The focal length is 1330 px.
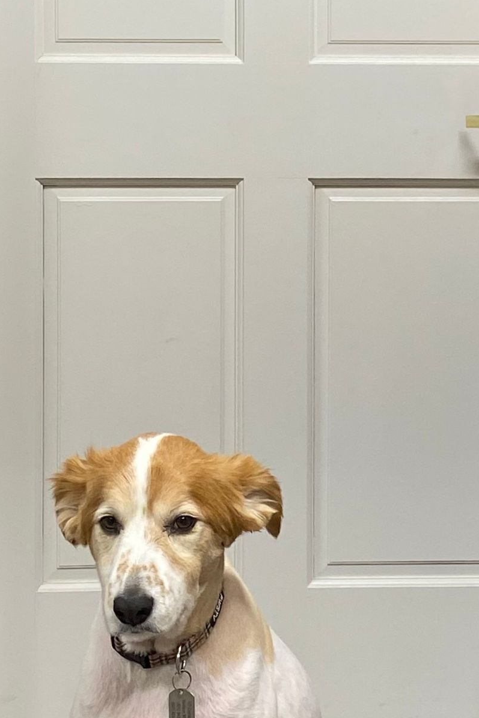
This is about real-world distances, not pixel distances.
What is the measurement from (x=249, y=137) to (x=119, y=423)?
0.54 meters

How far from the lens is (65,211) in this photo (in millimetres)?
2293

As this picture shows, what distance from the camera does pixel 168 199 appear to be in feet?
7.53

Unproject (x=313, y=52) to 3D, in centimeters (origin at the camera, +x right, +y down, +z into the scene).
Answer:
(13, -53, 227)

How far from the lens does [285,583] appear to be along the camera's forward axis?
2378 millimetres

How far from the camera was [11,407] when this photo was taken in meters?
2.32

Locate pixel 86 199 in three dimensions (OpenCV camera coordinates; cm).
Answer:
(-26, -28, 229)

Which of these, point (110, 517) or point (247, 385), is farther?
point (247, 385)

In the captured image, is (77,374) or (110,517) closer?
(110,517)

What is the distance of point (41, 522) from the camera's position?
7.71ft

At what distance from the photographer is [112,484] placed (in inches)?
53.7

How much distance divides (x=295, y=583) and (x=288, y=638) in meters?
0.10

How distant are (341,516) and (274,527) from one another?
0.90 metres

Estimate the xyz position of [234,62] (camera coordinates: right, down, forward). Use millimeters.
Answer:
(-10, -511, 2260)

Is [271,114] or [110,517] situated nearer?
[110,517]

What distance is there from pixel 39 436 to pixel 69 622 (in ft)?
1.07

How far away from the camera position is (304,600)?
2.39 meters

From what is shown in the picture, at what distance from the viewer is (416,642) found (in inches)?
95.0

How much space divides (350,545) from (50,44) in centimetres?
102

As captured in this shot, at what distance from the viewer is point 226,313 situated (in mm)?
2323

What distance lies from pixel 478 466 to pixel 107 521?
3.74 feet
